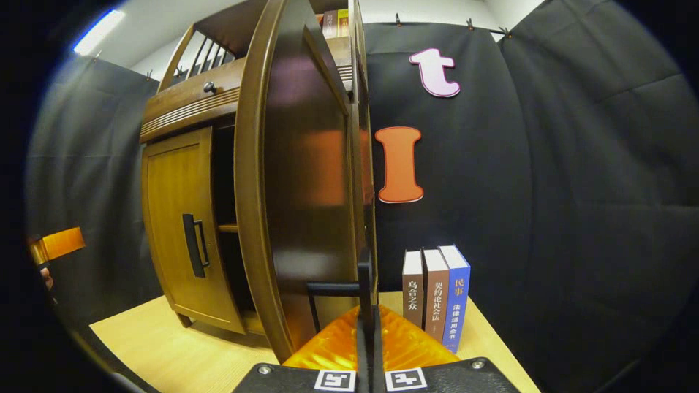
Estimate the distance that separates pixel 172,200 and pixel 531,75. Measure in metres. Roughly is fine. 1.38 metres or so.
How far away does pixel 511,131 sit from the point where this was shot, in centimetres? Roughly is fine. Approximately 76 centimetres.
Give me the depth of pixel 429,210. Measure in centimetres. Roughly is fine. Around 84 centimetres.
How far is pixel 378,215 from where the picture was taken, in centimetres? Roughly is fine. The camera is 87 centimetres from pixel 378,215.
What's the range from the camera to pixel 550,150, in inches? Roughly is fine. About 26 inches.
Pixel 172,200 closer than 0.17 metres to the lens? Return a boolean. false
